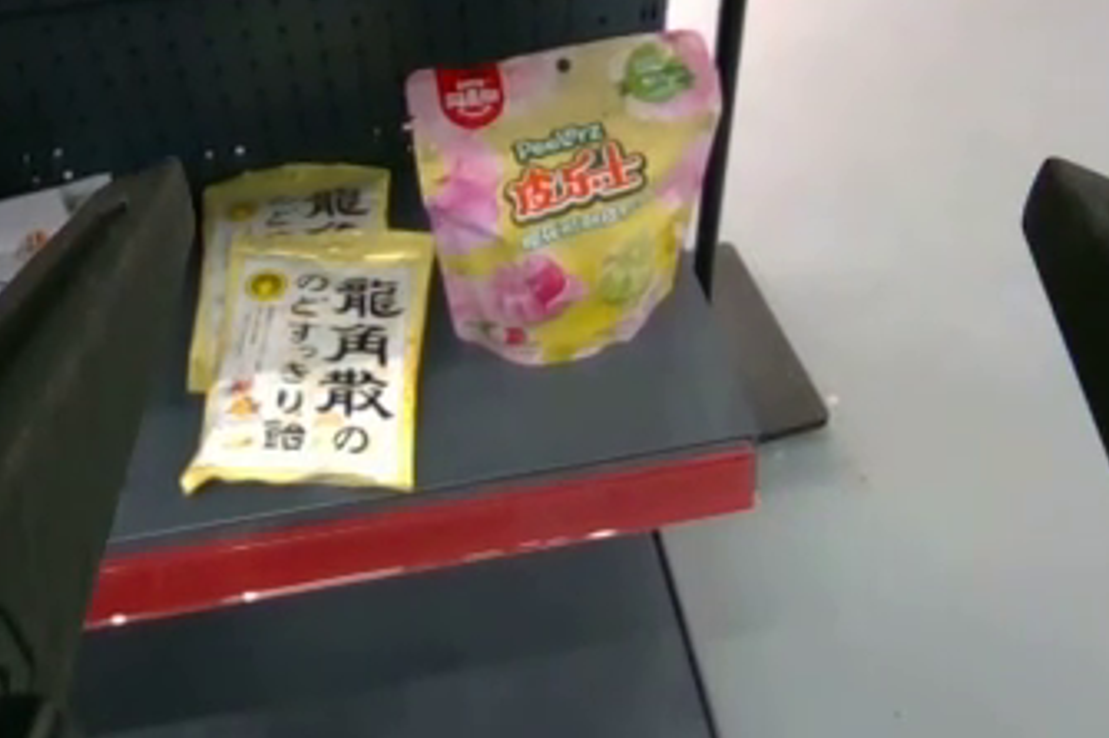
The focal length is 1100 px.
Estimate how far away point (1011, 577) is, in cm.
118.4
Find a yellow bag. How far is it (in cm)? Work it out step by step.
Pixel: (306, 355)
Edges: (218, 355), (419, 373)
Span in pixels = √((419 − 218)² + (373 − 355)²) = 202 px
Actual span ≈ 12.4 cm
Depth = focal length × actual span ÷ span in pixels = 1100 × 12.4 ÷ 202 = 67.5 cm
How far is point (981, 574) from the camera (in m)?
1.186
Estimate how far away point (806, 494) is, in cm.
124.1
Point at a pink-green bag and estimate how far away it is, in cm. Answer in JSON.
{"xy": [567, 183], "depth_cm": 62.0}
